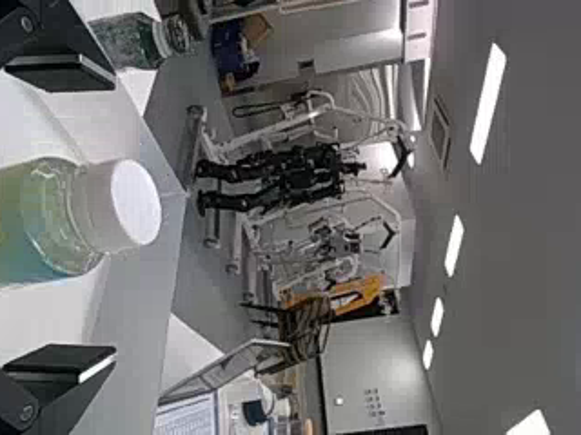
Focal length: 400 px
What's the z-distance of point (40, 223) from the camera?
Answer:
0.16 m
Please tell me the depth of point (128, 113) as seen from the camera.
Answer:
0.42 m
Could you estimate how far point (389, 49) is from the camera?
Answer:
4.85 m
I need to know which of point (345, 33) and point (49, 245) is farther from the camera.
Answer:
point (345, 33)
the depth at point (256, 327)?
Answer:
4.29 m
